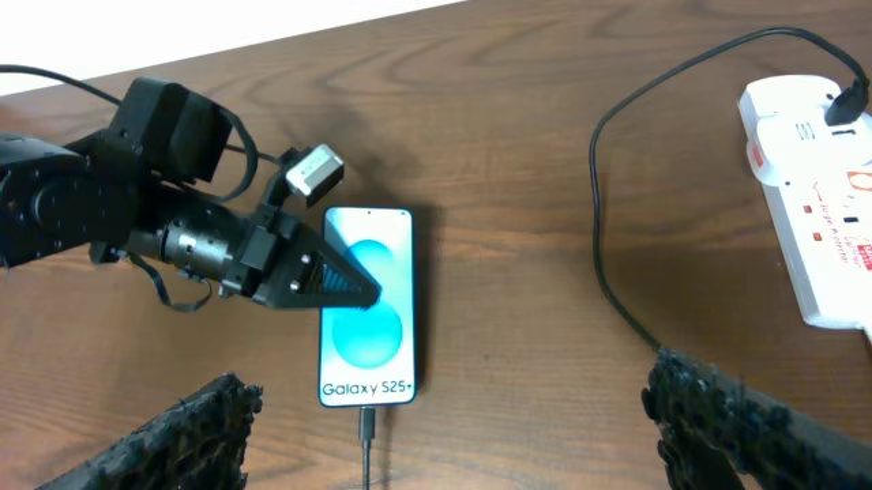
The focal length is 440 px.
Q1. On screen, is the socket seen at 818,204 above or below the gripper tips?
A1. above

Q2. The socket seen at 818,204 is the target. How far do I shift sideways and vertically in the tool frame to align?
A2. 27.7 cm right, then 3.5 cm down

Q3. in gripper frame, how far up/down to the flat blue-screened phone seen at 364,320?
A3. 12.8 cm down

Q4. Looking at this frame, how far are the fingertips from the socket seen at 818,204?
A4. 36.1 cm

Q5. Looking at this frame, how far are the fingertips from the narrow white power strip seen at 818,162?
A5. 34.3 cm

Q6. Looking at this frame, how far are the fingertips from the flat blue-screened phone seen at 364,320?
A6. 25.7 cm

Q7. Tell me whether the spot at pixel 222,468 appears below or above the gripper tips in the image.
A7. below

